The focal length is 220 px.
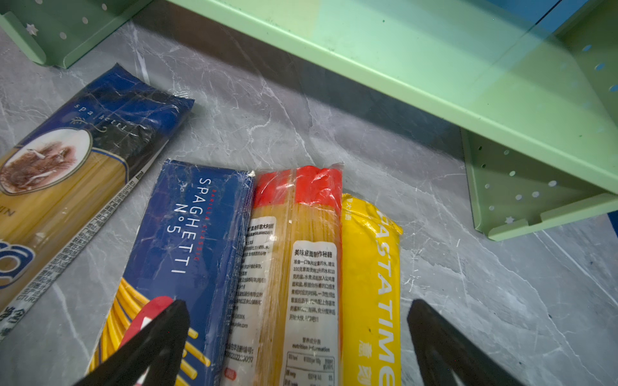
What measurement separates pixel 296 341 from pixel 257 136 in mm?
186

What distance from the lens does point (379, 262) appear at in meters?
0.18

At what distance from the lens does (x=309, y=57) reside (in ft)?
0.43

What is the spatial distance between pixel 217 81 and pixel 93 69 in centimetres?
12.4

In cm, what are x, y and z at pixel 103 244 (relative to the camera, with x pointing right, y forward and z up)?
(-15.1, 16.6, -4.2)

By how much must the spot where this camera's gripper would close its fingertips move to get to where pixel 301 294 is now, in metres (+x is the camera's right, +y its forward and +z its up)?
(0.001, 0.048, -0.016)

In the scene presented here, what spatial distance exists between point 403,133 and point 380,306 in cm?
22.5

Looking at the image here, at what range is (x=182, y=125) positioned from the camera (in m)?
0.23

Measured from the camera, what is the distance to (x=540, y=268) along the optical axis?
0.26 m

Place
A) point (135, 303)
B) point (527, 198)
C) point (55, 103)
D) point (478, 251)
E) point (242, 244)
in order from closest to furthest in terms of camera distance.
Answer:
point (135, 303) < point (242, 244) < point (55, 103) < point (527, 198) < point (478, 251)

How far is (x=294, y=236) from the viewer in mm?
163

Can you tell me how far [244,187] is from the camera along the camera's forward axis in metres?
0.18

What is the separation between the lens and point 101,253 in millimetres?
163

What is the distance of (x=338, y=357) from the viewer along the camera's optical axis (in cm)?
12.9

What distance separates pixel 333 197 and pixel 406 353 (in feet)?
0.47

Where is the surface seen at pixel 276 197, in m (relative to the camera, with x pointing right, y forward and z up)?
(-0.021, 0.184, -0.009)

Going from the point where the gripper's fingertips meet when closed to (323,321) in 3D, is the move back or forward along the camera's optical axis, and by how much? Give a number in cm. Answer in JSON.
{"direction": "forward", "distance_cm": 3.9}

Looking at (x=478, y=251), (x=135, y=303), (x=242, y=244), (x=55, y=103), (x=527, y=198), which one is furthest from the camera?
(x=478, y=251)

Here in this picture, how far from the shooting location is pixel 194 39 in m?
0.28

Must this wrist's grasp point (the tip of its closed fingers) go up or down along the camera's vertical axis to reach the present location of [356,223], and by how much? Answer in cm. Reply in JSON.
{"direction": "up", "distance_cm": 1.9}

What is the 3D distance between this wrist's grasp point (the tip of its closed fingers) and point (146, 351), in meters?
0.05

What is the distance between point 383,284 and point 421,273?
0.242ft

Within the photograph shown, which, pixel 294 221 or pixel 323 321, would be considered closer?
pixel 323 321

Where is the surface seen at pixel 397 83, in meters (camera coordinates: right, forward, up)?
(0.059, 0.133, 0.059)

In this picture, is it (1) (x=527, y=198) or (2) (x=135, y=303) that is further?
(1) (x=527, y=198)

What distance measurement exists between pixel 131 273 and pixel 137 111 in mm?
130

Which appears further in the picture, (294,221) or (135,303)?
(294,221)
